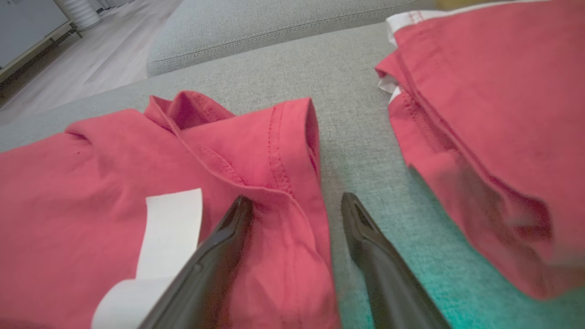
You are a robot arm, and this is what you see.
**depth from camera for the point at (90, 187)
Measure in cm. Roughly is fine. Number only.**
11

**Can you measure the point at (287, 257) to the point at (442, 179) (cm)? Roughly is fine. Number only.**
6

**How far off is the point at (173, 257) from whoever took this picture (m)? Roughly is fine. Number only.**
0.09

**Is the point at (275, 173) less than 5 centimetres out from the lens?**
no

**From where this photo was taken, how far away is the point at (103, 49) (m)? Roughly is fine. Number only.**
1.68

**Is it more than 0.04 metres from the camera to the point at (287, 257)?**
yes

